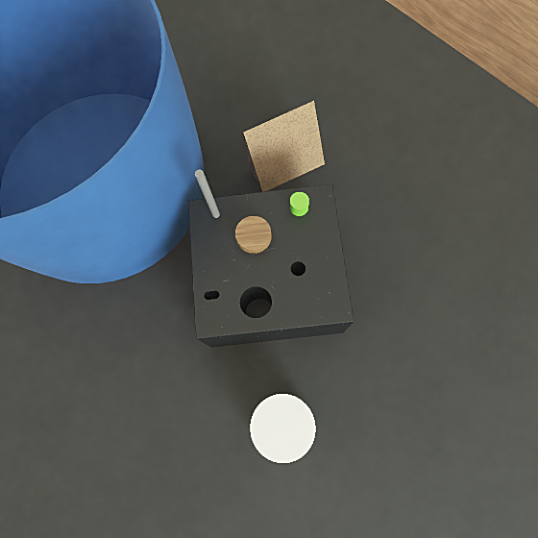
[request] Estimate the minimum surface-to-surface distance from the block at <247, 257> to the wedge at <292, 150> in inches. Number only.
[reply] 1
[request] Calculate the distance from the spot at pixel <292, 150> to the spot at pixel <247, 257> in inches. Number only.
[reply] 5
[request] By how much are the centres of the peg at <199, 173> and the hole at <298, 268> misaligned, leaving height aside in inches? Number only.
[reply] 3
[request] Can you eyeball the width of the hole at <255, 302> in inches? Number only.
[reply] 1
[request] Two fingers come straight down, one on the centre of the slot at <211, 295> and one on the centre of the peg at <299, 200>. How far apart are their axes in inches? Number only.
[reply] 4
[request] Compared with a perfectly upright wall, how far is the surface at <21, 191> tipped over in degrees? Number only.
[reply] 90
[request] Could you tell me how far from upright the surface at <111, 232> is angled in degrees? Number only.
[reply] 1
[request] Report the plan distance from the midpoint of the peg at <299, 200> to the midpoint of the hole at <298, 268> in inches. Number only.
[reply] 2
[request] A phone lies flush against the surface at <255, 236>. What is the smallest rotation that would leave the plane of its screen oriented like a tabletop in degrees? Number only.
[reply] 0
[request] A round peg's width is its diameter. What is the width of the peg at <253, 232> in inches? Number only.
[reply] 1
